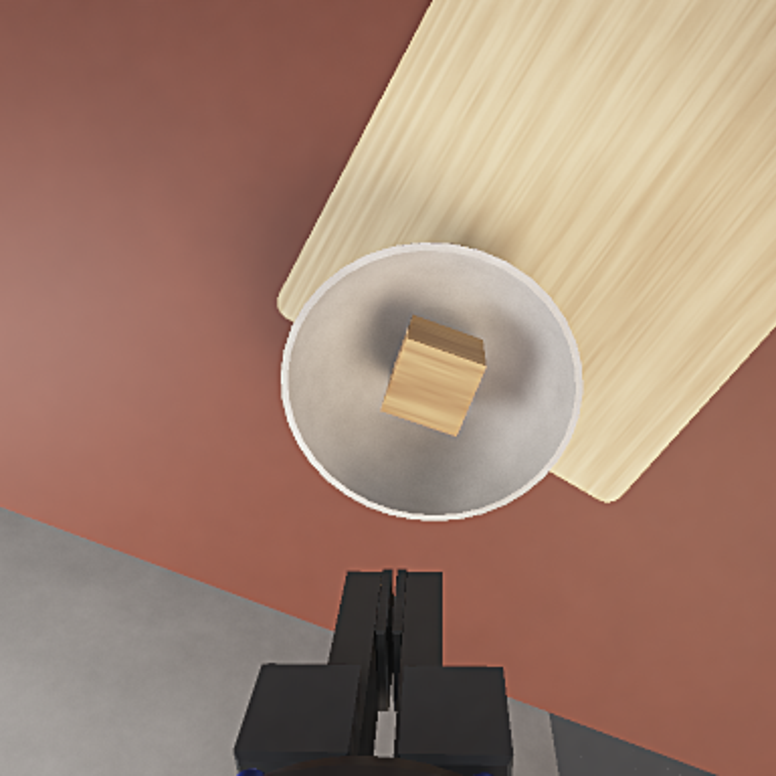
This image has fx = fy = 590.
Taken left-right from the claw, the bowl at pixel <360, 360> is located 30 mm to the left.
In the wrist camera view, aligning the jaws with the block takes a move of 9 mm to the right and 4 mm up.
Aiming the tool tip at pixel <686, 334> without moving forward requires 135 mm to the right and 12 mm up.
